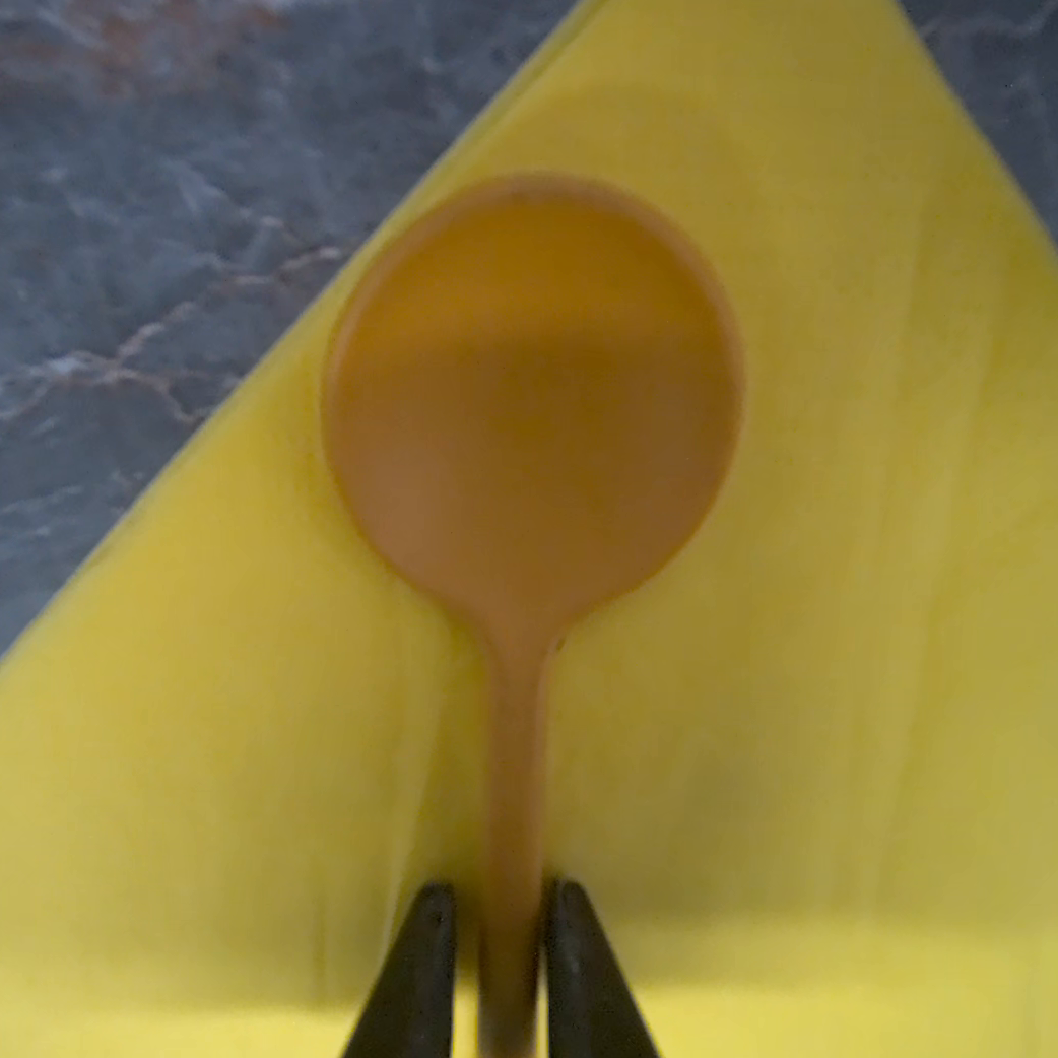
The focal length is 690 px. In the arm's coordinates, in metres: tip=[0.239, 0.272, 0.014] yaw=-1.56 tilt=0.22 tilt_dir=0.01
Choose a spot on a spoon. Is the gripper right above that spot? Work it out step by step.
Spoon: at (533, 361)
Where the gripper would land: (491, 924)
Offset right in the image ~ 0.004 m
Offset up in the image ~ 0.070 m
Image right, in the arm's axes = (cos(yaw), sin(yaw)) = (cos(-1.56), sin(-1.56)) = (0.011, -1.000)
Image up, in the arm's axes = (-sin(yaw), cos(yaw)) = (1.000, 0.011)
Move = offset right * image right + offset up * image up = 0.004 * (0.011, -1.000) + 0.070 * (1.000, 0.011) = (0.070, -0.003) m
Goal = tip + move = (0.239, 0.272) + (0.070, -0.003) = (0.309, 0.269) m
Distance to move = sqrt(0.070**2 + (-0.003)**2) = 0.070 m
Lined up (within 0.02 m)? 0.070 >= 0.02, so no
